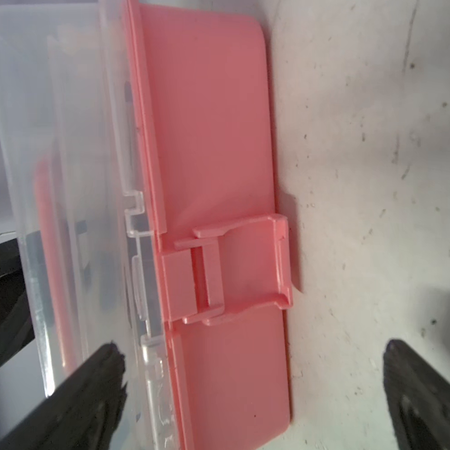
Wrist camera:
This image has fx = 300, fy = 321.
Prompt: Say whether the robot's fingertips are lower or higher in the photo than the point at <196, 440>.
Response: higher

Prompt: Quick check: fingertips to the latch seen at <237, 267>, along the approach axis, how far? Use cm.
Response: 6.0 cm

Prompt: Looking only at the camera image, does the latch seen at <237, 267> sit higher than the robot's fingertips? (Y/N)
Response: Y

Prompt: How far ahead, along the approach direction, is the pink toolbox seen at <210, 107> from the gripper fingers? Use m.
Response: 0.089 m

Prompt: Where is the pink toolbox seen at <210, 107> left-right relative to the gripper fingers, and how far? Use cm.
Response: 2.0 cm to the left

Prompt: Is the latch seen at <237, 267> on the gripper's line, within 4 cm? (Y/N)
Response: Y

